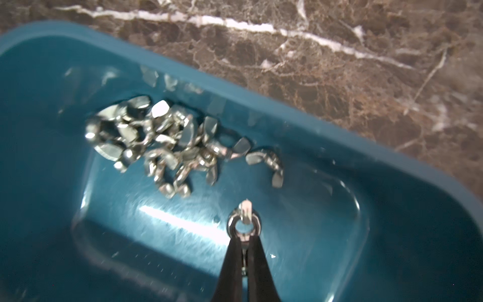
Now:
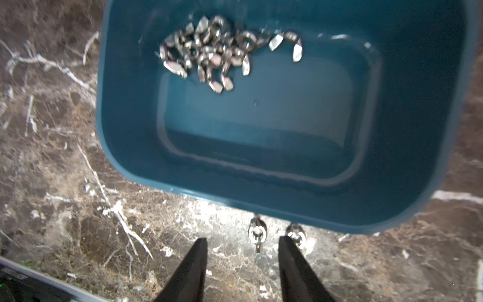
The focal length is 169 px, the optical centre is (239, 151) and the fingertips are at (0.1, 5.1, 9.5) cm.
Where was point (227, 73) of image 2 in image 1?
[184, 178]
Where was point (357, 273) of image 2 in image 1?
out of view
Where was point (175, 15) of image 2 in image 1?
[119, 84]
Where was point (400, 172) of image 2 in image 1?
out of view
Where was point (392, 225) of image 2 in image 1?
out of view
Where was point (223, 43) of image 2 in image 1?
[184, 140]
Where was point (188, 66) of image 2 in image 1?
[130, 158]
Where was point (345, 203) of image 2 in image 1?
out of view
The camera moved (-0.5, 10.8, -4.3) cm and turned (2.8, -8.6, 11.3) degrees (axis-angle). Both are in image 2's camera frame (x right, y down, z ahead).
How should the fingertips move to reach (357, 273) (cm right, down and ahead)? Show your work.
Same point in image 1: out of view, so can't triangulate
Depth by eye ≈ 17.2 cm
Right of the camera ≈ 12.0 cm
Down from the camera ≈ 11.6 cm
From the fingertips = (right, down, depth) - fingertips = (12.0, 11.6, 17.2) - (0.1, 5.1, 9.5) = (11.9, 6.5, 7.7) cm
If I closed now, would that point be between the fingertips? no
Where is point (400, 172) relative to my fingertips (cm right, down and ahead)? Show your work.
Same point in image 1: out of view, so can't triangulate
Depth by eye ≈ 11.9 cm
Right of the camera = (x - centre x) * depth / focal length = (400 - 239) * 11.9 / 169 = 11.3 cm
Down from the camera = (y - centre y) * depth / focal length = (172 - 151) * 11.9 / 169 = 1.5 cm
From the fingertips = (right, down, depth) - fingertips = (11.3, 1.5, 11.9) - (0.1, 5.1, 9.5) = (11.2, -3.6, 2.4) cm
If I closed now, would that point be between the fingertips? no
